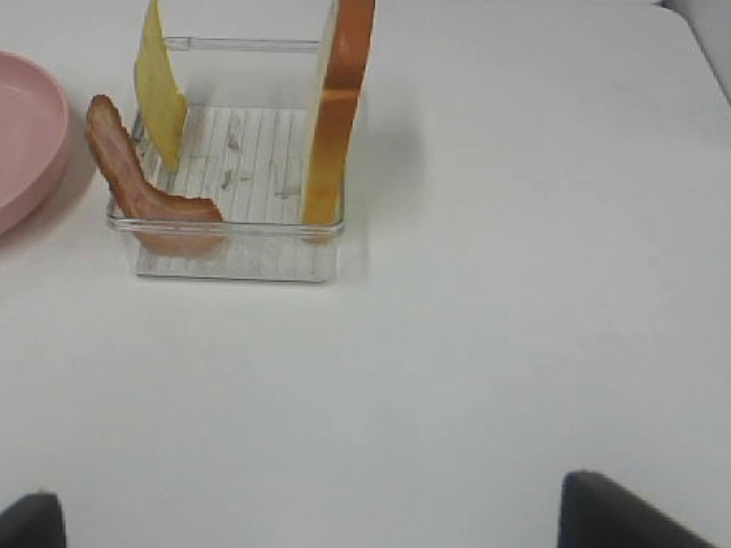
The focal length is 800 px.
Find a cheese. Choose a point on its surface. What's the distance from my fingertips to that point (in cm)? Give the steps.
Where the fingertips would meet: at (302, 538), depth ≈ 12.0 cm
Cheese: at (161, 101), depth ≈ 52.5 cm
Ahead = object depth - fingertip depth = 52.5 - 12.0 = 40.5 cm
Right of the fingertips ≈ -9.2 cm
Down from the fingertips ≈ -18.1 cm
Distance = sqrt(ahead^2 + right^2 + down^2) = sqrt(40.5^2 + (-9.2)^2 + (-18.1)^2) = 45.3 cm
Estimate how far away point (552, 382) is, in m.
0.428
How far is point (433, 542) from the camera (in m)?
0.370
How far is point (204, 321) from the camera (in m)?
0.456
